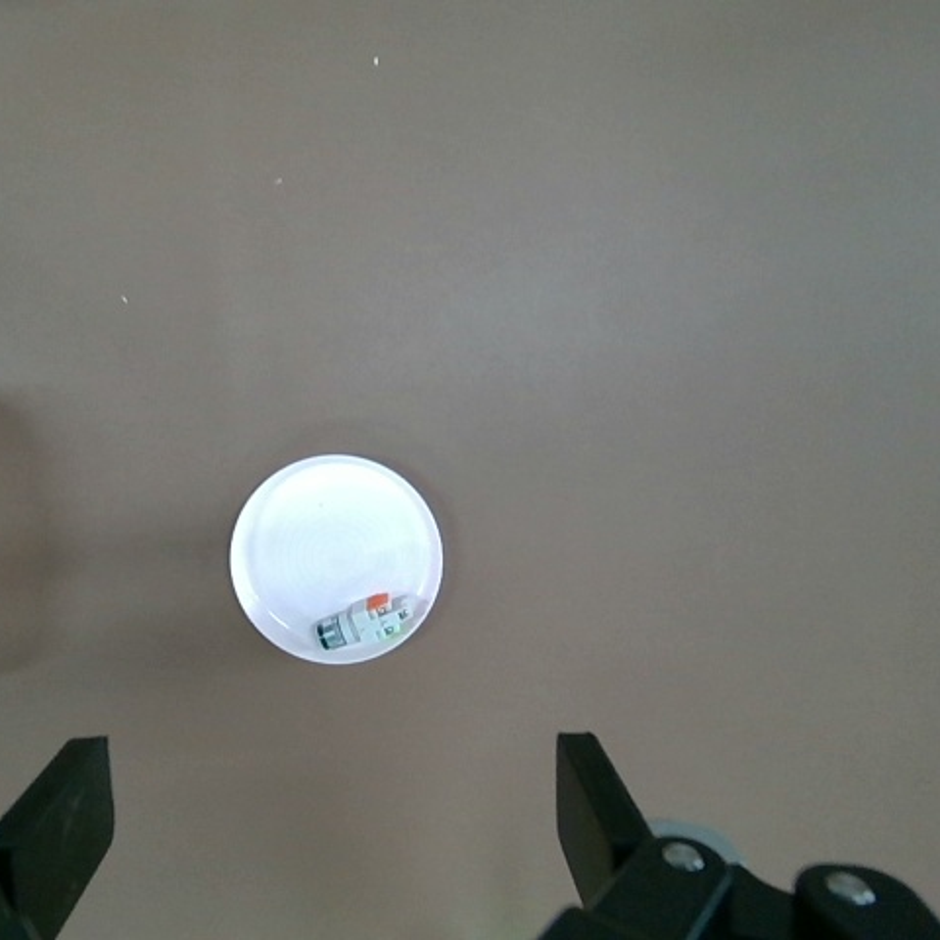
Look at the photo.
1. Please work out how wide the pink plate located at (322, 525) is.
About 18.6 centimetres
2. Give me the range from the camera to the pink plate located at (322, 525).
About 67.1 centimetres
